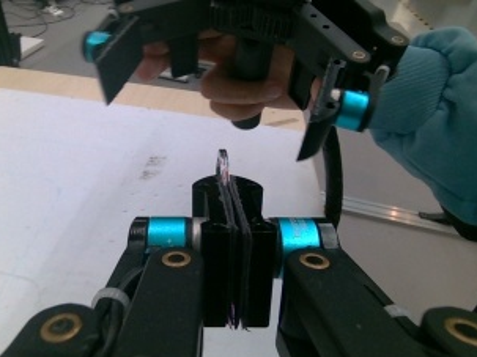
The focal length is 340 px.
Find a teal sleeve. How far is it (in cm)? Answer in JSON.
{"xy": [446, 125], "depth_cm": 24.7}
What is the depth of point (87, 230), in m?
0.35
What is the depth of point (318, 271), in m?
0.07
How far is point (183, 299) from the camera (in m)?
0.06
